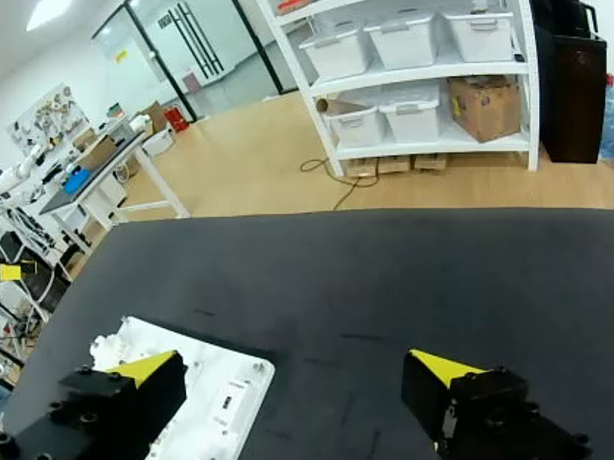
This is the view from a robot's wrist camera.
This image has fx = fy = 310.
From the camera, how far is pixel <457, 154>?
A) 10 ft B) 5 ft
B) 5 ft

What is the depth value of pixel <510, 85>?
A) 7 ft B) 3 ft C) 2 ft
B) 3 ft

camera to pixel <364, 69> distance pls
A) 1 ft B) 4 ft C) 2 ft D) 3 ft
B) 4 ft

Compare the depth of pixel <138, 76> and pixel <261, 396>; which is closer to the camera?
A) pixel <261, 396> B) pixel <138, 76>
A) pixel <261, 396>

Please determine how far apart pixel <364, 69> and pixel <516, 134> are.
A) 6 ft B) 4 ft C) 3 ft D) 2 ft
C) 3 ft

